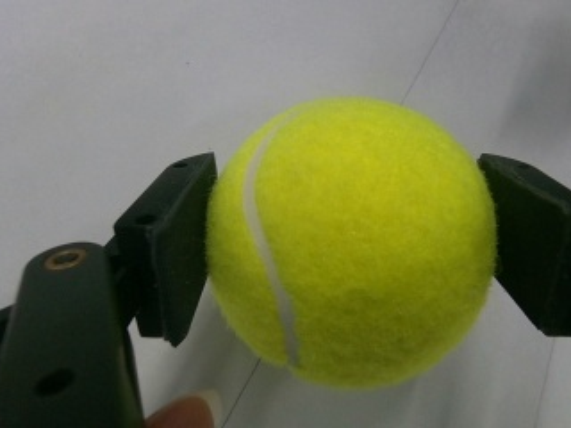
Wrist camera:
The range from the camera to the fuzzy yellow tennis ball located at (x=350, y=209) is 7.6 centimetres.
Width-wise, the fuzzy yellow tennis ball located at (x=350, y=209) comes in at 6.6 centimetres.
